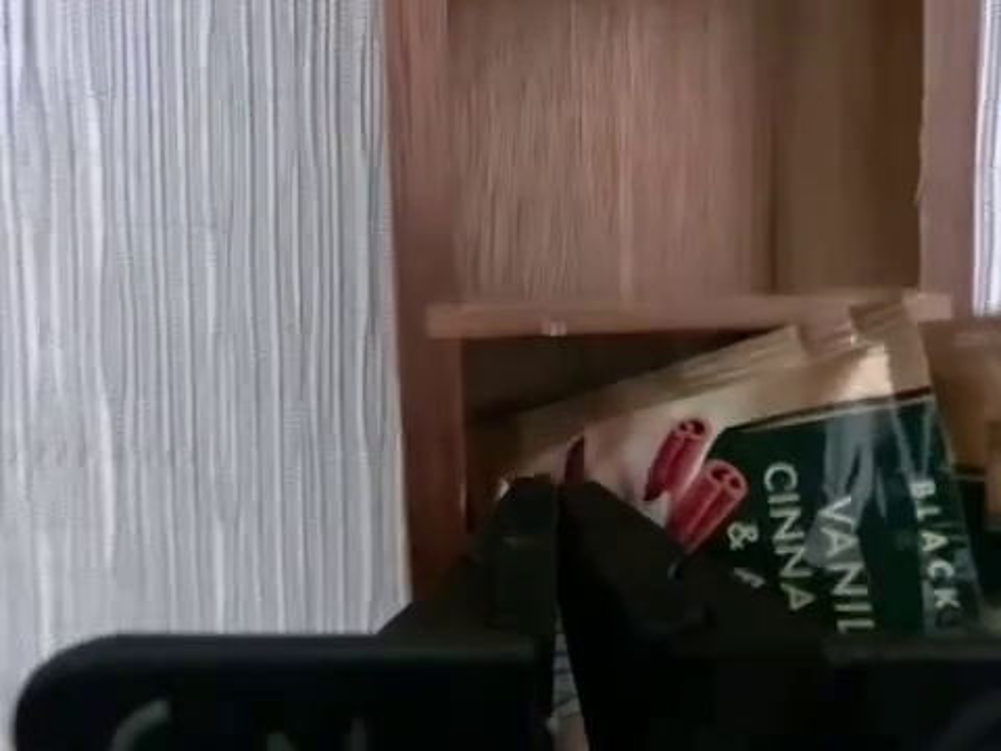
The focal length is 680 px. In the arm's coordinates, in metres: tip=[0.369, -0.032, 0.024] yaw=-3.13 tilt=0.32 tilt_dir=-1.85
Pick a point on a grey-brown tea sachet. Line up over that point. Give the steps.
Grey-brown tea sachet: at (799, 491)
Where the gripper would land: (526, 462)
Gap right in the picture ≈ 0.033 m
Gap up in the picture ≈ 0.003 m
Picture right, in the arm's axes = (cos(yaw), sin(yaw)) = (cos(-3.13), sin(-3.13)) = (-1.000, -0.012)
Picture up, in the arm's axes = (-sin(yaw), cos(yaw)) = (0.012, -1.000)
Move = gap right × picture right + gap up × picture up = 0.033 × (-1.000, -0.012) + 0.003 × (0.012, -1.000) = (-0.033, -0.003) m
New position = tip + move = (0.369, -0.032) + (-0.033, -0.003) = (0.336, -0.035) m
Length of the move = √((-0.033)² + (-0.003)²) = 0.033 m
Already lined up (within 0.02 m)? 0.033 ≥ 0.02, so no
